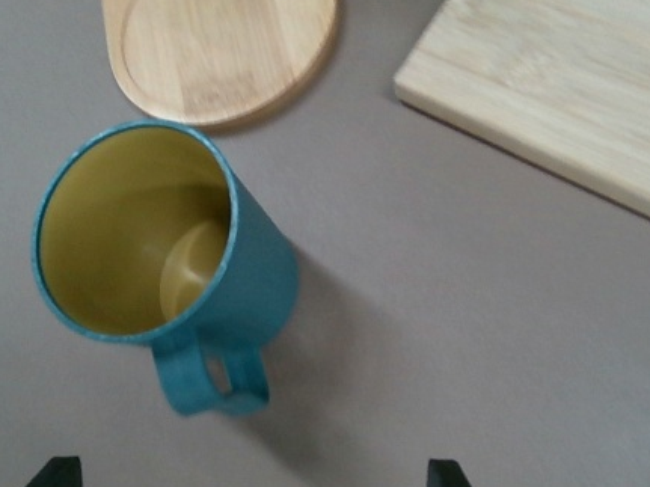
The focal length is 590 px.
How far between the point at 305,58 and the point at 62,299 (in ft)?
0.59

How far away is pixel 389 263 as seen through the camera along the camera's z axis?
0.28 m

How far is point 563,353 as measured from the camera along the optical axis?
0.25 metres

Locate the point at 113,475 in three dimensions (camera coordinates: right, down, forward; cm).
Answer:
(-10.4, 11.5, 27.7)

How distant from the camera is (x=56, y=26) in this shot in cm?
37.4

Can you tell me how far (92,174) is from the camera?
9.06 inches

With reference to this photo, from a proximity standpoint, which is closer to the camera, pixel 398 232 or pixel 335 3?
pixel 398 232

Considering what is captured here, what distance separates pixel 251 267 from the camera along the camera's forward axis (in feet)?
0.71

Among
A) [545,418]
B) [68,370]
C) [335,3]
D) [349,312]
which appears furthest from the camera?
[335,3]

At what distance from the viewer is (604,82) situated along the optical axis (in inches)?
10.59

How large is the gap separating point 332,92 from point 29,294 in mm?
202

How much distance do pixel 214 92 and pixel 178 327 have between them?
0.557ft

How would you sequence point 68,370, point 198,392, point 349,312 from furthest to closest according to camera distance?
point 68,370 → point 349,312 → point 198,392

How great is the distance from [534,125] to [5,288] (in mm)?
293

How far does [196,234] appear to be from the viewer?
11.63 inches

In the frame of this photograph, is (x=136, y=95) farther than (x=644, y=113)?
Yes

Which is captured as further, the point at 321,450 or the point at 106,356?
the point at 106,356

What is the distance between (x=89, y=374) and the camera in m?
0.30

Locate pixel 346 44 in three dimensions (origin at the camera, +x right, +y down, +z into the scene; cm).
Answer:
(1.1, -10.7, 32.3)

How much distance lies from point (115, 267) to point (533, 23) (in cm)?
22.4

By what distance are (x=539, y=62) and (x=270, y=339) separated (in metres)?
0.18

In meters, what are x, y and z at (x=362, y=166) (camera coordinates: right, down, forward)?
(0.019, -0.038, 0.299)

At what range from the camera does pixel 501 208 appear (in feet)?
0.91
